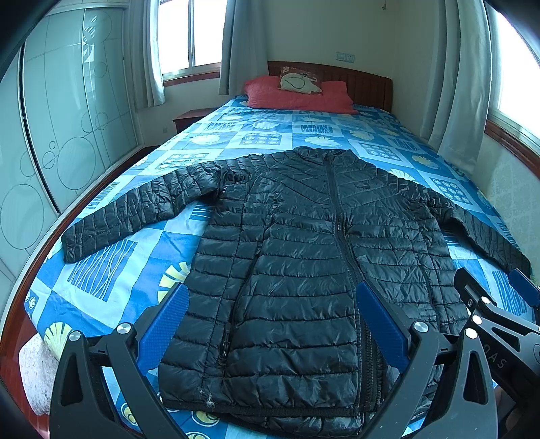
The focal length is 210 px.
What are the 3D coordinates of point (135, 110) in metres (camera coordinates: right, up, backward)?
(-1.621, 1.365, -1.753)

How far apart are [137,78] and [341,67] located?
2.112m

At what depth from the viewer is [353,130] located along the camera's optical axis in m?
0.951

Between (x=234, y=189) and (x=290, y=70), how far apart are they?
148.8 centimetres

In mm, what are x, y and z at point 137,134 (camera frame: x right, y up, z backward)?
(-1653, 1120, -1945)

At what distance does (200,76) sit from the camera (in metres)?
1.568

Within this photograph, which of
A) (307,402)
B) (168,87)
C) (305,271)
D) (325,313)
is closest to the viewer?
(307,402)

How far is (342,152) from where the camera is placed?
64.1 cm

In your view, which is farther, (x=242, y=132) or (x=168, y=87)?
(x=168, y=87)

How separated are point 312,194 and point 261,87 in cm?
133.5

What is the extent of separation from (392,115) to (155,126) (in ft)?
8.105

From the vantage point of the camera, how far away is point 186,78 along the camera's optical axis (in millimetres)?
1586

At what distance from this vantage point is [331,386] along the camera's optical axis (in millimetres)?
163

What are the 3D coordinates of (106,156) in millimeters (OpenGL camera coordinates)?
(-1754, 731, -1554)

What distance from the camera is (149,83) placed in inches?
57.95

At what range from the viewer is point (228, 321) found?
24.8cm

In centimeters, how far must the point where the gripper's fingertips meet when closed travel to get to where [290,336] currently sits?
12.9

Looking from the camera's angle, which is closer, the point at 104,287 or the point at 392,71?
the point at 104,287

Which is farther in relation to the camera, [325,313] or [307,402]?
[325,313]

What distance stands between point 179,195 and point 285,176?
0.264 metres

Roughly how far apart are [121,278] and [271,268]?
0.271 meters

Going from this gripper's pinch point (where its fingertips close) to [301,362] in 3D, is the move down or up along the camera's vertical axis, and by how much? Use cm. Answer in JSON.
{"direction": "down", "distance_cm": 11.5}

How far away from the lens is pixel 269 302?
25.5 cm

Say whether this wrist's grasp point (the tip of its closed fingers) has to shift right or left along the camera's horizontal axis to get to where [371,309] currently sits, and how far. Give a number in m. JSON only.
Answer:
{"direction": "right", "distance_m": 0.048}

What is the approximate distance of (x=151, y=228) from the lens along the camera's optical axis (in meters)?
0.382

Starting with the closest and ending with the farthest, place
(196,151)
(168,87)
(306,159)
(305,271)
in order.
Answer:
(305,271) < (306,159) < (196,151) < (168,87)

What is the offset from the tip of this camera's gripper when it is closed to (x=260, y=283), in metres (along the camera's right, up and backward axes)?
(-0.017, -0.045, -0.150)
